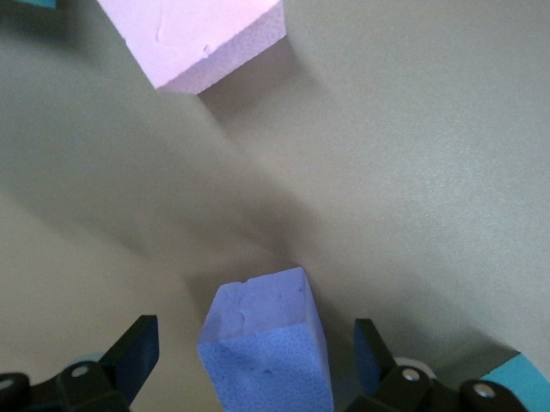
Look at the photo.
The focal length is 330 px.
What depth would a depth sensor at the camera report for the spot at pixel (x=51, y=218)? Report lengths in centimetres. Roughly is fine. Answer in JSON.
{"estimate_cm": 22}

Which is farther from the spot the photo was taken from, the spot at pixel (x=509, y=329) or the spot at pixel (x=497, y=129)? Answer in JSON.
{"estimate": "spot at pixel (x=509, y=329)"}

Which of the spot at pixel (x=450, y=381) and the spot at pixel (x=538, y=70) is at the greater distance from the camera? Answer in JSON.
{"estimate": "spot at pixel (x=450, y=381)"}

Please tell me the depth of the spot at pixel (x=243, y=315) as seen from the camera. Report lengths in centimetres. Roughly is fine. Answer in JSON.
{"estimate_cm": 18}

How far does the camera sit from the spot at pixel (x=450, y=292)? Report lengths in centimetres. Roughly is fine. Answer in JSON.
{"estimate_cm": 21}

